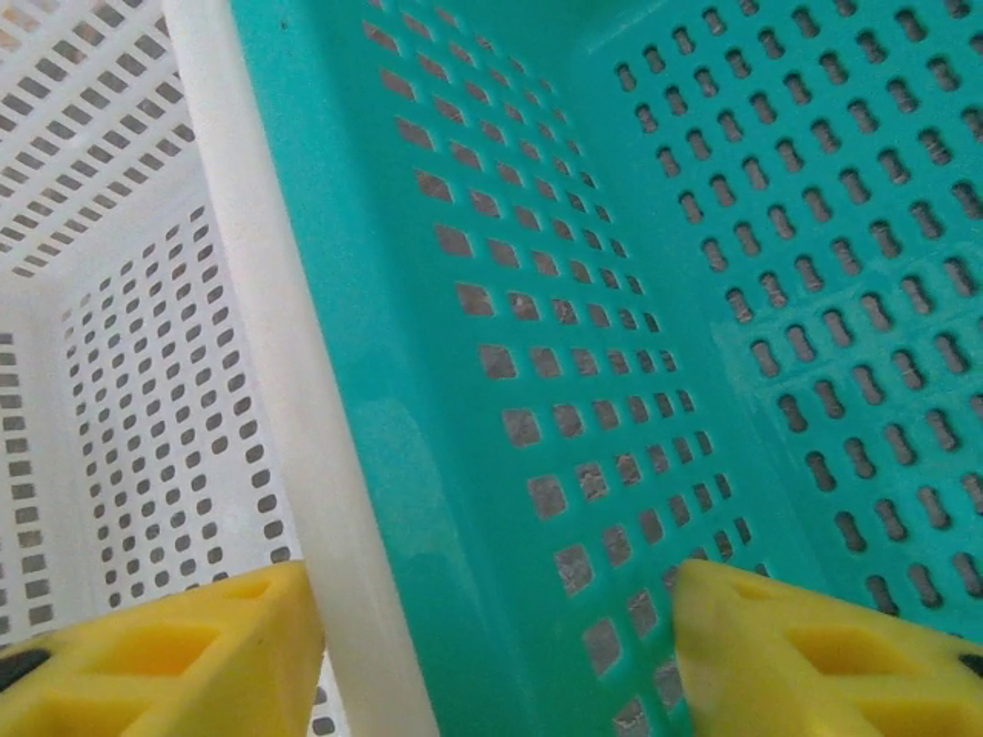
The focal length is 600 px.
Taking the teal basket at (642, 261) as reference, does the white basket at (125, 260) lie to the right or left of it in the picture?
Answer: left
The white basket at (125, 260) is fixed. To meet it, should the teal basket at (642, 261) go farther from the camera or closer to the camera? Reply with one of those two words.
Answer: farther
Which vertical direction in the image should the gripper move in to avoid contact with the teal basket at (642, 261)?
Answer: down
